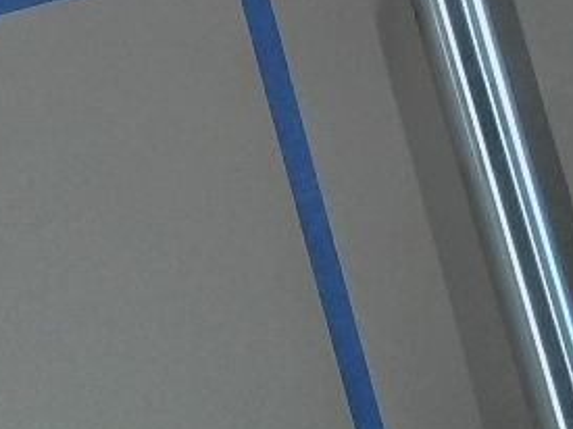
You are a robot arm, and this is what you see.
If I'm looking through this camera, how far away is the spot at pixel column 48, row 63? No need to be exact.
Its depth is about 0.34 m.
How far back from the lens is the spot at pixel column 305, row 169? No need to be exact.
0.34 m or so.
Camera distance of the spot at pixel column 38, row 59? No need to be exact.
The spot at pixel column 38, row 59 sits about 0.34 m away.
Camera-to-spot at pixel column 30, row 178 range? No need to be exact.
Roughly 0.34 m from the viewpoint.
